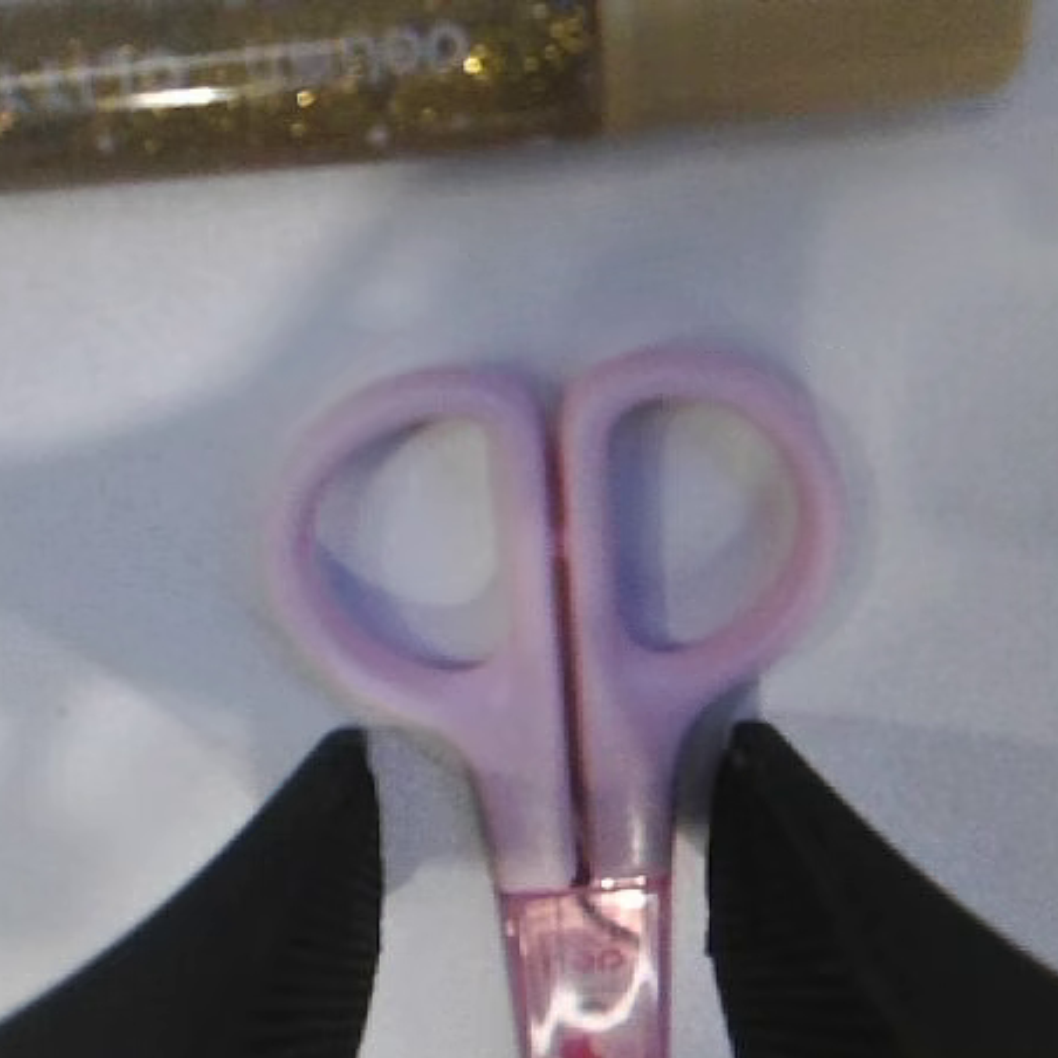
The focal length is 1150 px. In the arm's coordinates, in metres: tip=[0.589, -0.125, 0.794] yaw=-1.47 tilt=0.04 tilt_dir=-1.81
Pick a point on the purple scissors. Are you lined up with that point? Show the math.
Purple scissors: pixel (558, 588)
Where the gripper would land: (538, 758)
Offset right in the image ≈ 0.002 m
Offset up in the image ≈ 0.021 m
Image right, in the arm's axes = (cos(yaw), sin(yaw)) = (cos(-1.47), sin(-1.47)) = (0.101, -0.995)
Image up, in the arm's axes = (-sin(yaw), cos(yaw)) = (0.995, 0.101)
Move = offset right · image right + offset up · image up = 0.002 · (0.101, -0.995) + 0.021 · (0.995, 0.101) = (0.021, 0.000) m
Goal = tip + move = (0.589, -0.125) + (0.021, 0.000) = (0.610, -0.125) m
Length of the move = √(0.021² + 0.000²) = 0.021 m
Lined up (within 0.02 m)? 0.021 ≥ 0.02, so no
